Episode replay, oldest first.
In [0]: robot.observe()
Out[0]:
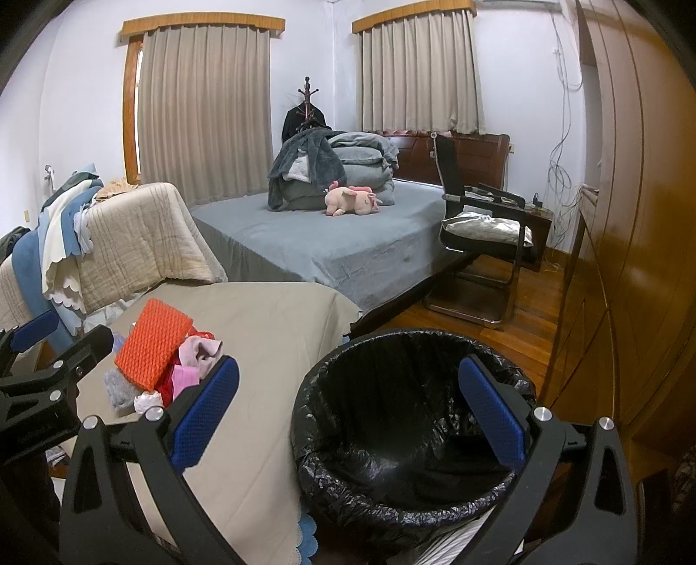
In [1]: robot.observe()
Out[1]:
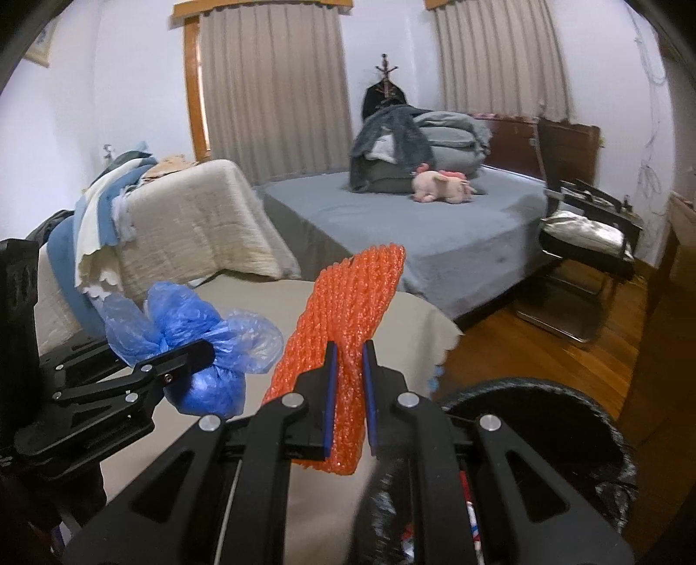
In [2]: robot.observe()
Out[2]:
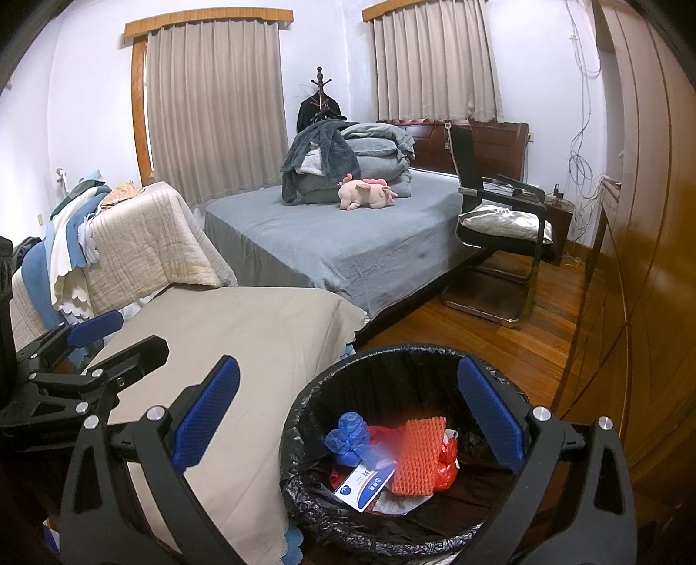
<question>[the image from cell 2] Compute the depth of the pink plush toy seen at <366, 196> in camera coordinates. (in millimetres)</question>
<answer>1355</answer>
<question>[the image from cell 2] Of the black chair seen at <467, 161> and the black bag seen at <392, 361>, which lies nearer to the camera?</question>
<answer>black bag</answer>
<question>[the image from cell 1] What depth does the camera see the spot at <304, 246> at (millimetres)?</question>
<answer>1338</answer>
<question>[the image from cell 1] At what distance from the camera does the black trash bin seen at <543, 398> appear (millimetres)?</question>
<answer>262</answer>
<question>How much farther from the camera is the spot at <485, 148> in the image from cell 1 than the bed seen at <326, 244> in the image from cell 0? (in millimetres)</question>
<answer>254</answer>
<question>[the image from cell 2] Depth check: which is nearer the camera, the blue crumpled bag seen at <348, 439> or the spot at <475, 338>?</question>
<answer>blue crumpled bag seen at <348, 439></answer>
